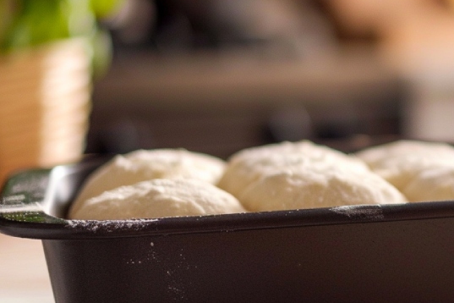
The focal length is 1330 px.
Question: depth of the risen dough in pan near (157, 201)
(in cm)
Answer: 48 cm

